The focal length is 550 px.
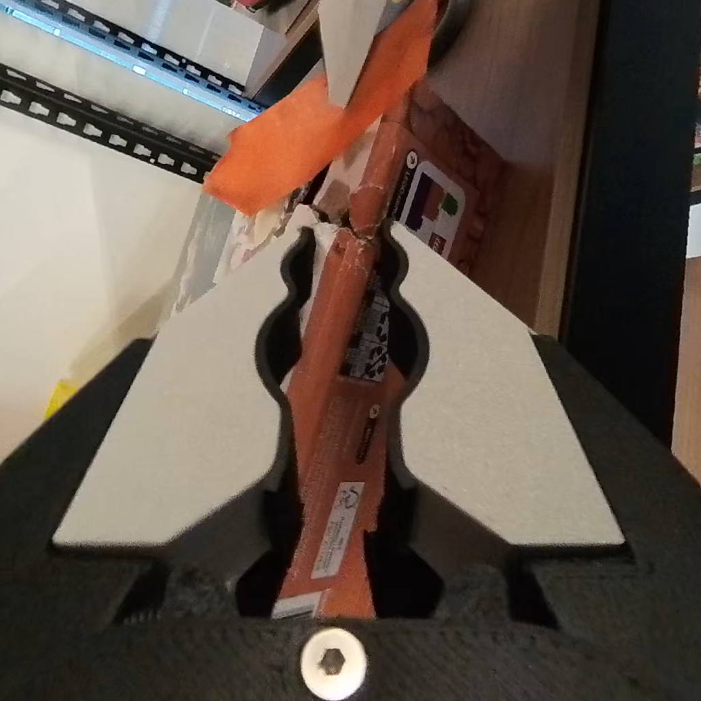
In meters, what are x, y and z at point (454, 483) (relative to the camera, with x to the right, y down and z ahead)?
(0.013, 0.016, 0.073)

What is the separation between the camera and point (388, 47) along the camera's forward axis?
15.2 centimetres

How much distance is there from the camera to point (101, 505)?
72 millimetres

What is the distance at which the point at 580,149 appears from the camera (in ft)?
0.551

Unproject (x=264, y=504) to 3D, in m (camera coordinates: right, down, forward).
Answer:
(-0.011, 0.019, 0.074)

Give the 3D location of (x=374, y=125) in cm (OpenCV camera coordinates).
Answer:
(0.8, -6.8, 15.7)

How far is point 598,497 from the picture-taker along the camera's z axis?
2.82 inches

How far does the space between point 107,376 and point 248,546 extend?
0.036 m

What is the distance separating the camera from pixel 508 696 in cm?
5.2

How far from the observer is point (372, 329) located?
14.9 cm

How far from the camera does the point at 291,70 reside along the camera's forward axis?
0.624 m

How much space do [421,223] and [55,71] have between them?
0.678 metres

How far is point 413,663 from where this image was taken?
54 millimetres

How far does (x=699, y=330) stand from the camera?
64.2 cm
